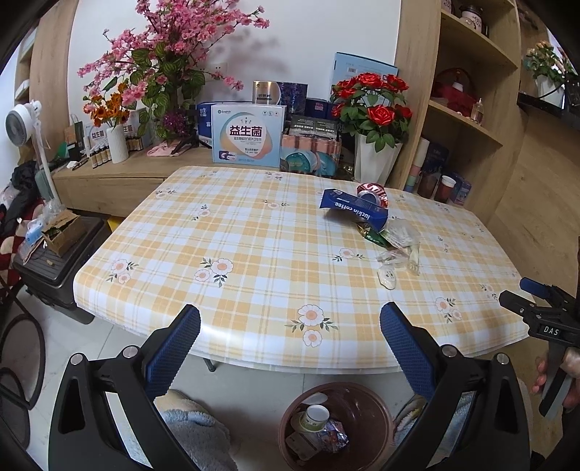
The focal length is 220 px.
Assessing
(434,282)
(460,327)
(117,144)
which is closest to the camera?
(460,327)

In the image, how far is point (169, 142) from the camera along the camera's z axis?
2.991ft

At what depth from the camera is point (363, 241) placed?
469 millimetres

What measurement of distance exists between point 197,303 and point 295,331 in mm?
155

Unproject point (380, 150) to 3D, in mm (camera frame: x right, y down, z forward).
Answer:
(273, -271, 588)

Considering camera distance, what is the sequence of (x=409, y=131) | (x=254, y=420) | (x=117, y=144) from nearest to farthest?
1. (x=254, y=420)
2. (x=409, y=131)
3. (x=117, y=144)

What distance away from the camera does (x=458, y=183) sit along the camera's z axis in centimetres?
76.9

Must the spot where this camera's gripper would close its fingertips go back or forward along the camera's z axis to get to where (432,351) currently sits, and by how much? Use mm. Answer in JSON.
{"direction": "back", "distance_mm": 66}

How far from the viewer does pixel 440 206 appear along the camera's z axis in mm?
695

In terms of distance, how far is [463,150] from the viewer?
0.772 metres

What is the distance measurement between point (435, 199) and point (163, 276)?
97.0 cm

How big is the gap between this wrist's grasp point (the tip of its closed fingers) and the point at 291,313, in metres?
0.203

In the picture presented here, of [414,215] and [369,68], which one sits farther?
[369,68]

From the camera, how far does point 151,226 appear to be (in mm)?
438

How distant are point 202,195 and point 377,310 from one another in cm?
49.2

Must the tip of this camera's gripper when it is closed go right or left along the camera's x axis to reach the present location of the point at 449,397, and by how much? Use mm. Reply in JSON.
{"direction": "right", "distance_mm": 49}

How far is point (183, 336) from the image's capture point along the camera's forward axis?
0.087m

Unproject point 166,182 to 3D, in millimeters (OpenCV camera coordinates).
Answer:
(-382, -182, 606)

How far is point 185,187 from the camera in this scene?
23.12 inches

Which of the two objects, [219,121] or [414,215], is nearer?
[414,215]

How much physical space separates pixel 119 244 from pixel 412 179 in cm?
93.0

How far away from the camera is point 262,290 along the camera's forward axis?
0.348 m

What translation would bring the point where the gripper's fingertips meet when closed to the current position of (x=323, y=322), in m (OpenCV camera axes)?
(0.052, 0.086, 0.182)

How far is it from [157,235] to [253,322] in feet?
0.943

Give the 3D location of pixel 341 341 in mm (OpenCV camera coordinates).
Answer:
(75, 143, 290)

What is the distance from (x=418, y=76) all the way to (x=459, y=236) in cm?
56.0

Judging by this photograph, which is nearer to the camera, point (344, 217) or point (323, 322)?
point (323, 322)
